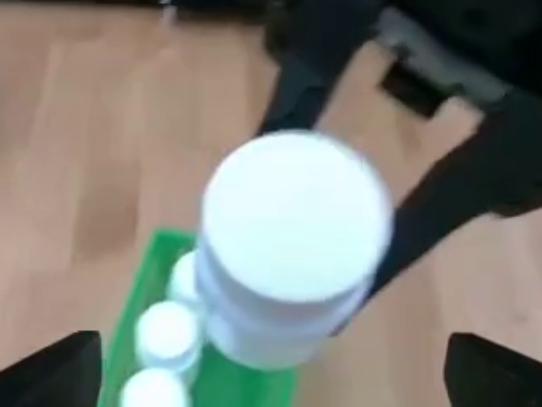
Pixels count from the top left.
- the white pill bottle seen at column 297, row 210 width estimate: 3.6 cm
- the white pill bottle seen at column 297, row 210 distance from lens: 11.0 cm
